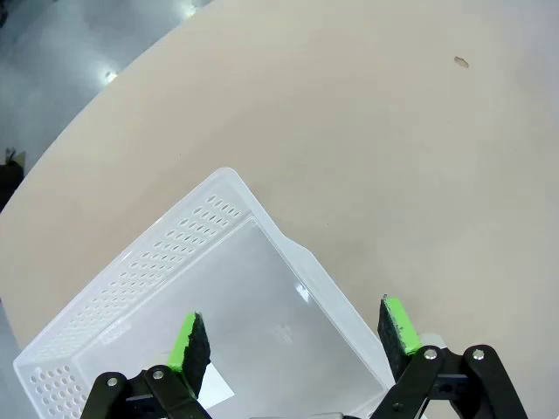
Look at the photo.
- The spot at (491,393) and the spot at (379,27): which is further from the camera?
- The spot at (379,27).
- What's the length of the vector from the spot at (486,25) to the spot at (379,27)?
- 12.8 cm.
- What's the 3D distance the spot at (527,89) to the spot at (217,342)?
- 37.8 cm.
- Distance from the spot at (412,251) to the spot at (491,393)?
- 17.3 cm.
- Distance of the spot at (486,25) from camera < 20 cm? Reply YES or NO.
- NO.
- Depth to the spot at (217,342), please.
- 24.3 cm.
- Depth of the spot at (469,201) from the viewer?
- 22.6 cm.
